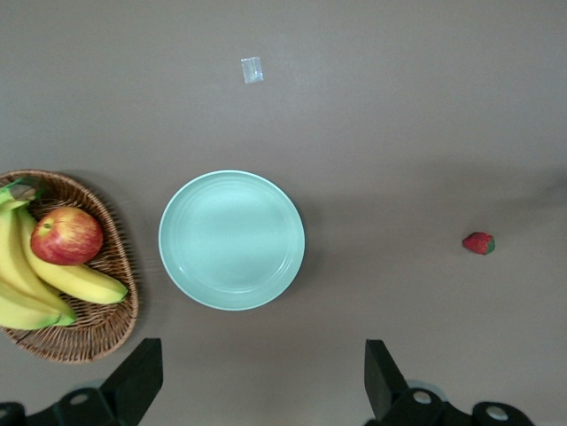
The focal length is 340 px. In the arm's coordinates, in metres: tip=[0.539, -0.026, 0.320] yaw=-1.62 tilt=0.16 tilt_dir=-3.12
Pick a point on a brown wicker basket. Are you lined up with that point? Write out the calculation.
Brown wicker basket: pixel (103, 327)
Going straight down, the gripper lands at: (275, 205)
Error right in the image: about -0.260 m
Error up in the image: about -0.177 m
Image right, in the arm's axes = (cos(yaw), sin(yaw)) = (cos(-1.62), sin(-1.62)) = (-0.049, -0.999)
Image up, in the arm's axes = (-sin(yaw), cos(yaw)) = (0.999, -0.049)
Move = error right * image right + error up * image up = -0.260 * (-0.049, -0.999) + (-0.177) * (0.999, -0.049) = (-0.164, 0.268) m
New position = tip + move = (0.539, -0.026) + (-0.164, 0.268) = (0.375, 0.242) m
Distance to move = sqrt((-0.164)^2 + 0.268^2) = 0.314 m
Lined up (within 0.02 m)? 0.314 >= 0.02, so no
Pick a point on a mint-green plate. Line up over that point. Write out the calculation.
Mint-green plate: pixel (233, 235)
Going straight down, the gripper lands at: (275, 205)
Error right in the image: about -0.060 m
Error up in the image: about -0.043 m
Image right, in the arm's axes = (cos(yaw), sin(yaw)) = (cos(-1.62), sin(-1.62)) = (-0.049, -0.999)
Image up, in the arm's axes = (-sin(yaw), cos(yaw)) = (0.999, -0.049)
Move = error right * image right + error up * image up = -0.060 * (-0.049, -0.999) + (-0.043) * (0.999, -0.049) = (-0.040, 0.062) m
New position = tip + move = (0.539, -0.026) + (-0.040, 0.062) = (0.499, 0.036) m
Distance to move = sqrt((-0.040)^2 + 0.062^2) = 0.074 m
Lined up before the move (within 0.02 m)? 0.074 >= 0.02, so no
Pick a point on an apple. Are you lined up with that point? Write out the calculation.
Apple: pixel (67, 235)
Going straight down, the gripper lands at: (275, 205)
Error right in the image: about -0.248 m
Error up in the image: about -0.016 m
Image right, in the arm's axes = (cos(yaw), sin(yaw)) = (cos(-1.62), sin(-1.62)) = (-0.049, -0.999)
Image up, in the arm's axes = (-sin(yaw), cos(yaw)) = (0.999, -0.049)
Move = error right * image right + error up * image up = -0.248 * (-0.049, -0.999) + (-0.016) * (0.999, -0.049) = (-0.004, 0.249) m
New position = tip + move = (0.539, -0.026) + (-0.004, 0.249) = (0.535, 0.223) m
Distance to move = sqrt((-0.004)^2 + 0.249^2) = 0.249 m
Lined up (within 0.02 m)? 0.249 >= 0.02, so no
